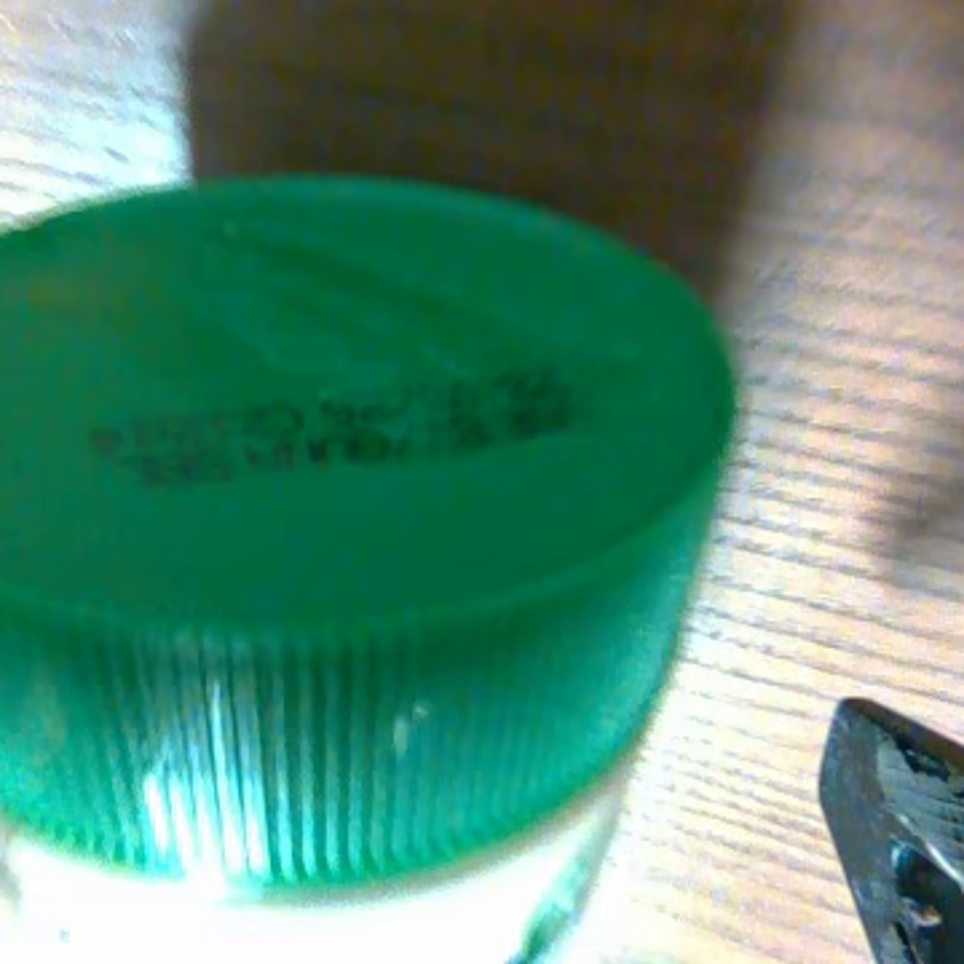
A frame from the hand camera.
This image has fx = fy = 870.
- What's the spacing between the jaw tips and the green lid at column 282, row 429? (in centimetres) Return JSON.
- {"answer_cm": 5}
